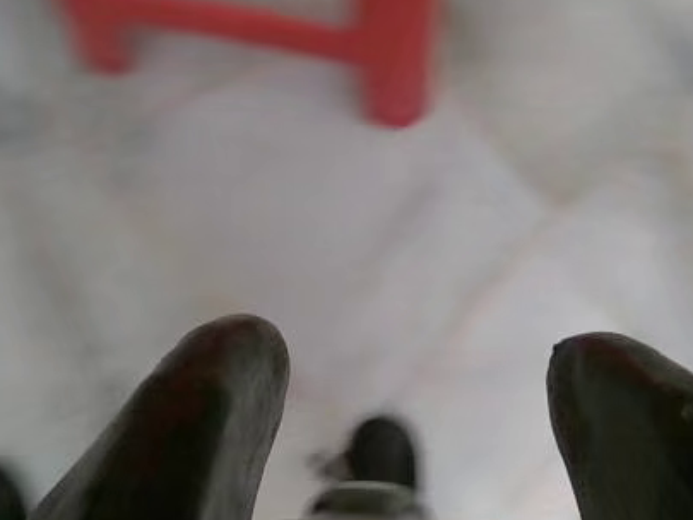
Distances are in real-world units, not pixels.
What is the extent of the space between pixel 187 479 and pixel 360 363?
57.0 centimetres

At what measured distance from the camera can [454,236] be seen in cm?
64.3

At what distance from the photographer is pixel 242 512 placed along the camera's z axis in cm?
7.6

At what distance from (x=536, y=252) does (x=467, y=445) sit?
192 millimetres

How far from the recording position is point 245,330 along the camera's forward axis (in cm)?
9.4

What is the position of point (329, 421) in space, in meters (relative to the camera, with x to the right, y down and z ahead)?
(-0.016, 0.149, 0.619)

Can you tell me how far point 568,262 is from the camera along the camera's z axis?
640mm

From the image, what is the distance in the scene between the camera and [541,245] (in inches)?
25.28

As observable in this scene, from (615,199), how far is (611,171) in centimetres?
2.8

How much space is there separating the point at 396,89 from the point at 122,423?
55.2 cm

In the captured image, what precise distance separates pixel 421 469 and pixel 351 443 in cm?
6.8

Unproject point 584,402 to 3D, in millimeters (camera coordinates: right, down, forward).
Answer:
(31, 19, 87)

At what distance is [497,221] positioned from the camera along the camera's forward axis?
0.645 meters

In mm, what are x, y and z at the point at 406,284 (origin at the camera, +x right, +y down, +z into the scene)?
(56, 25, 636)

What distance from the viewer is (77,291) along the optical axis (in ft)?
2.087

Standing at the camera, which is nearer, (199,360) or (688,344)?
(199,360)

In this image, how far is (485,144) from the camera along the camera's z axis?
66.0 cm

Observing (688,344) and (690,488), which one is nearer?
(690,488)

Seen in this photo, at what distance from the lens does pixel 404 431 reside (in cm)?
61.6

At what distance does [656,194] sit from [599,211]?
61 mm

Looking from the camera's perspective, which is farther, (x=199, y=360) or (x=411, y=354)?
(x=411, y=354)
